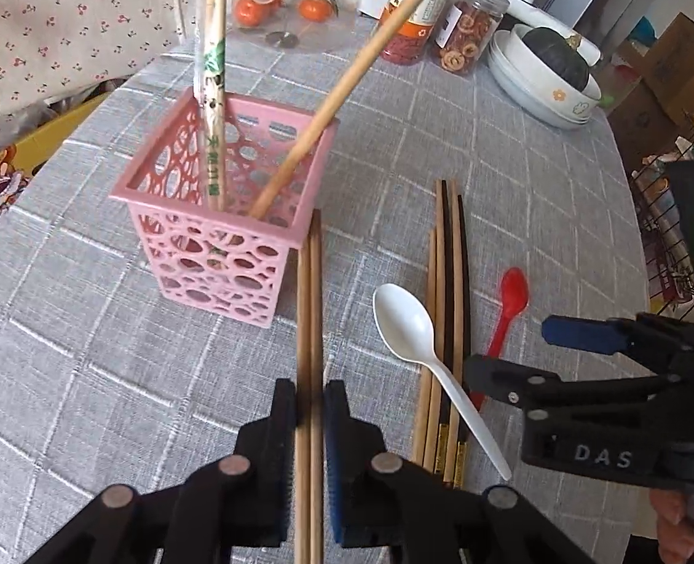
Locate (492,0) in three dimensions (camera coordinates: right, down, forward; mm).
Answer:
(171, -312, 312)

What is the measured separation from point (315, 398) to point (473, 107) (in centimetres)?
38.5

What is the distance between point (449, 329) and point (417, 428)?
0.234 ft

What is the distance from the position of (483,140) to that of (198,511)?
1.296 ft

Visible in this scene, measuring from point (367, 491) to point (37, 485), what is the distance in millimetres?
205

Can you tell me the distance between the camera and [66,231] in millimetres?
203

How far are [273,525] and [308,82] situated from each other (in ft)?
1.155

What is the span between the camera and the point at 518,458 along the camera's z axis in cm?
23.2

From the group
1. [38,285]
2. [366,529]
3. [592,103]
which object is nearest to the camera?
[366,529]

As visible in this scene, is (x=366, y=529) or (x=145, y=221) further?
(x=145, y=221)

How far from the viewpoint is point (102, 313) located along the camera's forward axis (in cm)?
19.2

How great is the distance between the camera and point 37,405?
0.157m

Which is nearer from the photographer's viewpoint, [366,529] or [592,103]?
[366,529]

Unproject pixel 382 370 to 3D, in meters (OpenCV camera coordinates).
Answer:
(0.022, 0.055, 0.231)

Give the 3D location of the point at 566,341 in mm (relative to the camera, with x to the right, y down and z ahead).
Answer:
(137, 35, 204)

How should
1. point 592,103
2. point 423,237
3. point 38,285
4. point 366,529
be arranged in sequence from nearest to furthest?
point 366,529, point 38,285, point 423,237, point 592,103

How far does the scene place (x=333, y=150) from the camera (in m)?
0.291

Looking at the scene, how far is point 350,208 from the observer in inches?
10.67

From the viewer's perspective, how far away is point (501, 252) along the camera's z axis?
0.301 metres

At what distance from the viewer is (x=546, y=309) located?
0.293 meters

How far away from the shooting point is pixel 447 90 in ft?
1.243

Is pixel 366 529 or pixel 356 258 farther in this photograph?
pixel 356 258

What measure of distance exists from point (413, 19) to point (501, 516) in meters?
0.412
